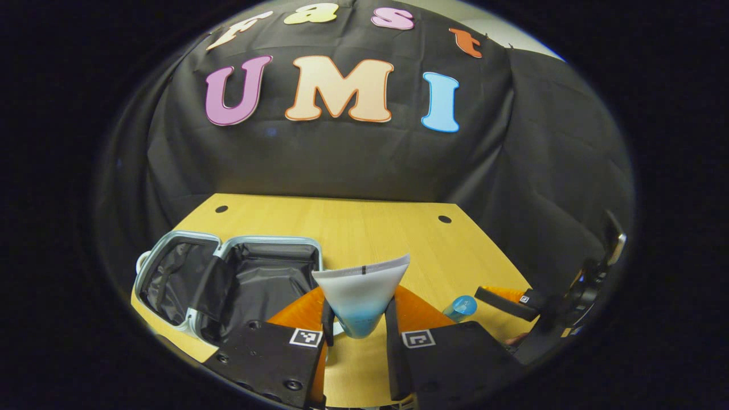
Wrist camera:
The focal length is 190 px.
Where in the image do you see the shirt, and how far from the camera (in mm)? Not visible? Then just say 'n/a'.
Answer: n/a
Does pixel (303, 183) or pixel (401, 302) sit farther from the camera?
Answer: pixel (303, 183)
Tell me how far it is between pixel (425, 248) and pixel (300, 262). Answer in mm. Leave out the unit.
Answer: 320
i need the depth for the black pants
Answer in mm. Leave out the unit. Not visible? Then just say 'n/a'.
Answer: n/a
